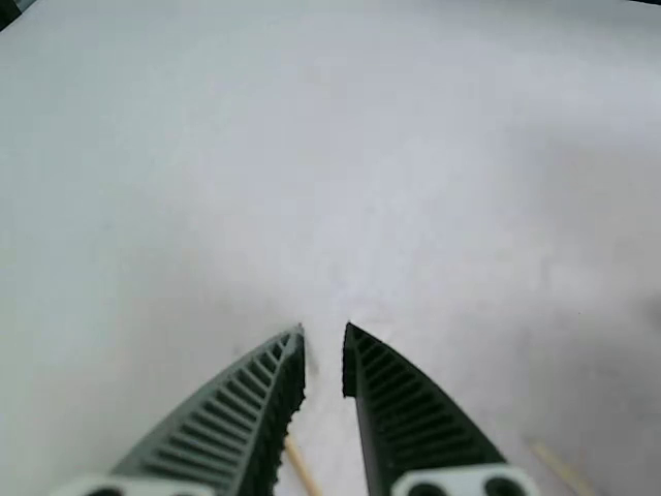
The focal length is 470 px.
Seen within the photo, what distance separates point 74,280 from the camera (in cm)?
25.4

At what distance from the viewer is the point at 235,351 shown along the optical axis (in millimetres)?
225

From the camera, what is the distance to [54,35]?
385 mm

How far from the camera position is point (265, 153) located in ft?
0.96

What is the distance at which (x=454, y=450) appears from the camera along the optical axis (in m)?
0.09

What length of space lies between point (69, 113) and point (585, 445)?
14.33 inches

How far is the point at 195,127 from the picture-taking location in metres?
0.31

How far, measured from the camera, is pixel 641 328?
214mm

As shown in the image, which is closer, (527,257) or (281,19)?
(527,257)

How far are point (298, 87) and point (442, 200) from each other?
0.14 metres

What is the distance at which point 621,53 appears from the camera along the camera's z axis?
31.5 centimetres

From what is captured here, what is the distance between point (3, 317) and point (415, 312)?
0.704ft

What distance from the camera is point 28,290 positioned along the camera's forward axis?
9.98 inches

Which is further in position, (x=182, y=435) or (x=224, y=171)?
(x=224, y=171)

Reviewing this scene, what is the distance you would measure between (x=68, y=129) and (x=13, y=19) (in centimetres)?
19.7

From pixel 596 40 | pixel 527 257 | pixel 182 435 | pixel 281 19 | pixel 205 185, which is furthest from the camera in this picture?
pixel 281 19

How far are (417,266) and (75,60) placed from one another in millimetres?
312

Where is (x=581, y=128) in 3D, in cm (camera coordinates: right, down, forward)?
(15.1, -7.2, 28.1)

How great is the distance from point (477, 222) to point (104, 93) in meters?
0.28

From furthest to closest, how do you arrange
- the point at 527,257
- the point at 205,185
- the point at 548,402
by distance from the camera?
the point at 205,185, the point at 527,257, the point at 548,402

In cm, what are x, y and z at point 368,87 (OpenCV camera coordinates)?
(2.6, -11.0, 31.8)

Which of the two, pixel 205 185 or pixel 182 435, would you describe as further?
pixel 205 185

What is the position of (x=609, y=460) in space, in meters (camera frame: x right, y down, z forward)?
(0.112, 0.085, 0.187)
